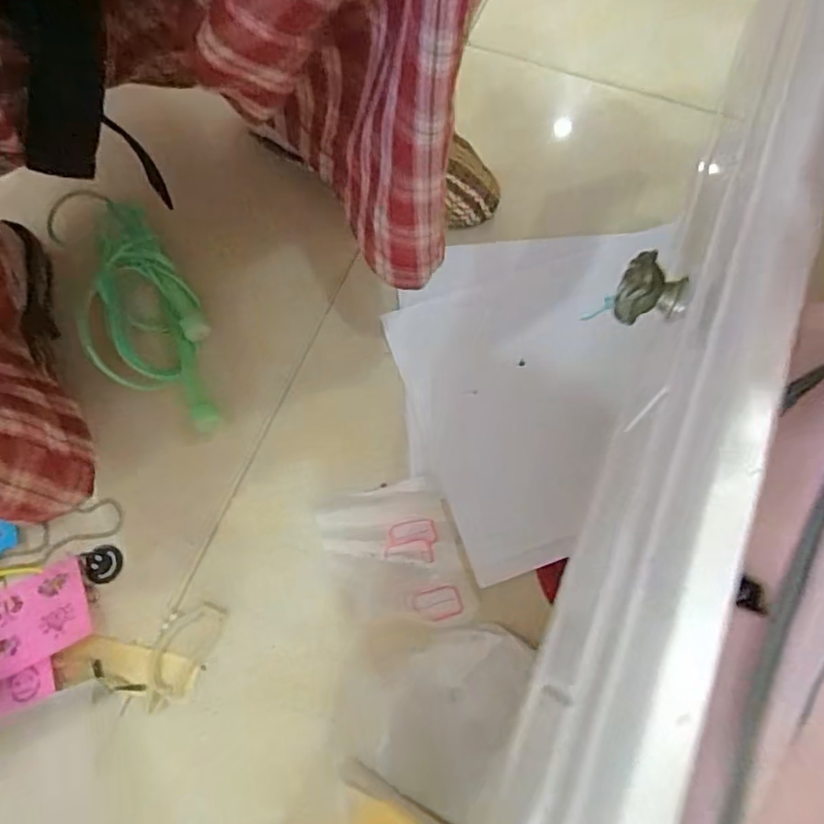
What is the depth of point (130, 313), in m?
0.452
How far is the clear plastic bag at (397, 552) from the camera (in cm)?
43.0
